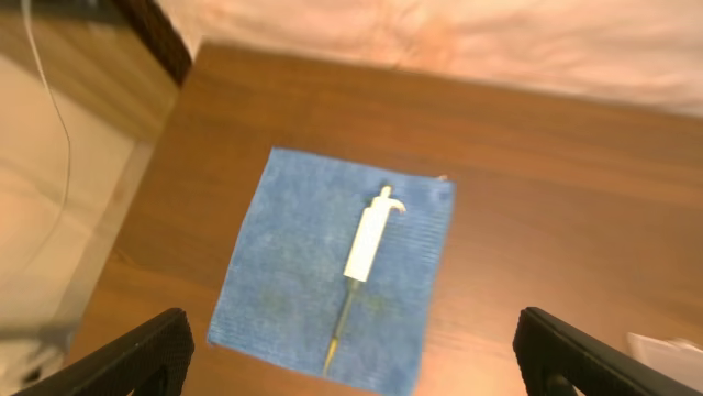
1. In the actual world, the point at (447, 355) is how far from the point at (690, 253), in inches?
I'd say 13.9 in.
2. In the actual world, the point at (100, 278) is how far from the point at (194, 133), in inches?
I'd say 10.4 in.
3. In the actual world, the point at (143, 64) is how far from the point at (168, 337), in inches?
I'd say 33.9 in.
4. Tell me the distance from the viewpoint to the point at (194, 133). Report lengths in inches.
The point at (194, 133) sits about 23.1 in away.
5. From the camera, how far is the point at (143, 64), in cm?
Its depth is about 77.8 cm.
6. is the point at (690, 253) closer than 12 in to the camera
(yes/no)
No.
